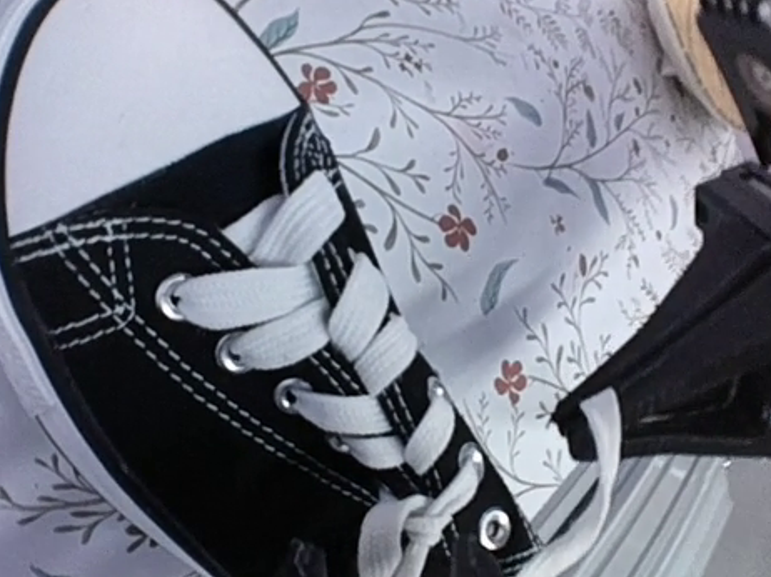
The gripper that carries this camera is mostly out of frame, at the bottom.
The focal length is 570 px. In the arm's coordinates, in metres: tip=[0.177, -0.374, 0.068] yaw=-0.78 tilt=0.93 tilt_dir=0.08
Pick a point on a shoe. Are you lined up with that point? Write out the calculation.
Shoe: pixel (197, 329)
Going straight down, the gripper lands at: (358, 553)
Gap right in the picture ~ -0.027 m
Gap up in the picture ~ 0.043 m
Picture right, in the arm's axes = (cos(yaw), sin(yaw)) = (cos(-0.78), sin(-0.78)) = (0.711, -0.703)
Picture up, in the arm's axes = (-sin(yaw), cos(yaw)) = (0.703, 0.711)
Move = gap right * picture right + gap up * picture up = -0.027 * (0.711, -0.703) + 0.043 * (0.703, 0.711) = (0.011, 0.050) m
Goal = tip + move = (0.177, -0.374) + (0.011, 0.050) = (0.188, -0.324) m
Length of the move = sqrt(0.011**2 + 0.050**2) = 0.051 m
Lined up (within 0.02 m)? 0.051 >= 0.02, so no
